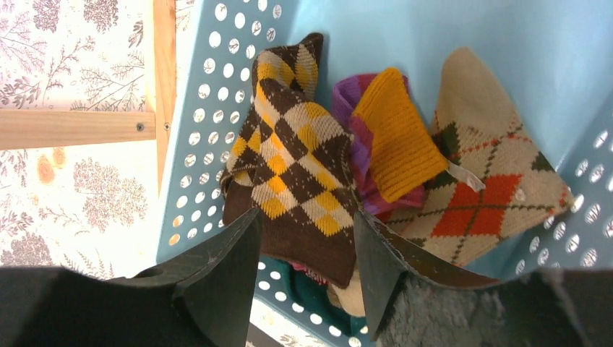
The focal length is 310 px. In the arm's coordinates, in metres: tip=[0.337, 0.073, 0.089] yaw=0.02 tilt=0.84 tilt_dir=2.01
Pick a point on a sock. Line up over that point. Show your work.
Sock: pixel (467, 218)
Spot straight below the gripper: (329, 204)
Gap right in the image: about 0.070 m
Gap up in the image: about -0.006 m
Image right, in the arm's axes = (cos(yaw), sin(yaw)) = (cos(0.02), sin(0.02)) = (1.000, 0.020)
Image up, in the arm's axes = (-sin(yaw), cos(yaw)) = (-0.020, 1.000)
Move = gap right * image right + gap up * image up = 0.070 * (1.000, 0.020) + (-0.006) * (-0.020, 1.000) = (0.070, -0.005) m
Target = tip + move = (0.337, 0.073) + (0.070, -0.005) = (0.407, 0.068) m
Length of the move = sqrt(0.070^2 + (-0.005)^2) = 0.070 m
Lined up to begin with (within 0.02 m)? 0.070 >= 0.02, so no
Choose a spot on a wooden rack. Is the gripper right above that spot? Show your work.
Wooden rack: pixel (32, 129)
Spot straight below the gripper: (329, 204)
Gap right in the image: about -0.179 m
Gap up in the image: about 0.044 m
Image right, in the arm's axes = (cos(yaw), sin(yaw)) = (cos(0.02), sin(0.02)) = (1.000, 0.020)
Image up, in the arm's axes = (-sin(yaw), cos(yaw)) = (-0.020, 1.000)
Move = gap right * image right + gap up * image up = -0.179 * (1.000, 0.020) + 0.044 * (-0.020, 1.000) = (-0.180, 0.040) m
Target = tip + move = (0.337, 0.073) + (-0.180, 0.040) = (0.157, 0.113) m
Length of the move = sqrt((-0.180)^2 + 0.040^2) = 0.184 m
Lined up (within 0.02 m)? 0.184 >= 0.02, so no
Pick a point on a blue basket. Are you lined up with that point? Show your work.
Blue basket: pixel (537, 39)
Spot straight below the gripper: (329, 204)
Gap right in the image: about 0.101 m
Gap up in the image: about 0.089 m
Image right, in the arm's axes = (cos(yaw), sin(yaw)) = (cos(0.02), sin(0.02)) = (1.000, 0.020)
Image up, in the arm's axes = (-sin(yaw), cos(yaw)) = (-0.020, 1.000)
Move = gap right * image right + gap up * image up = 0.101 * (1.000, 0.020) + 0.089 * (-0.020, 1.000) = (0.099, 0.091) m
Target = tip + move = (0.337, 0.073) + (0.099, 0.091) = (0.436, 0.164) m
Length of the move = sqrt(0.099^2 + 0.091^2) = 0.134 m
Lined up (within 0.02 m)? 0.134 >= 0.02, so no
